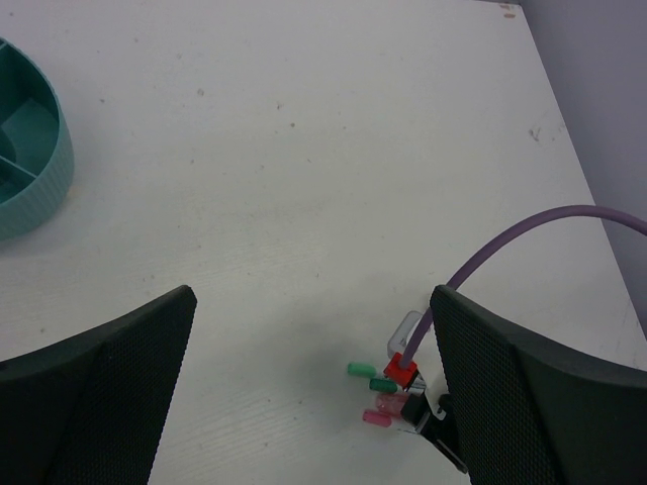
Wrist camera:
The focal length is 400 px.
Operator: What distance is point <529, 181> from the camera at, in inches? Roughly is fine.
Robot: Estimated at 25 in.
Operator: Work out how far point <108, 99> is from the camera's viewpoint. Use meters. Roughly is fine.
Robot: 0.39 m or so.
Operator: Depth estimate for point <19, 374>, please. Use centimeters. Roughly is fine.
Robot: About 7 cm from the camera.
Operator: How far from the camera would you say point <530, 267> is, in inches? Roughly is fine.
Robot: Approximately 23 in.
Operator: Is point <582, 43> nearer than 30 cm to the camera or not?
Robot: No
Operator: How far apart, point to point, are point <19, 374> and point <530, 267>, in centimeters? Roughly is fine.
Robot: Estimated: 63 cm.
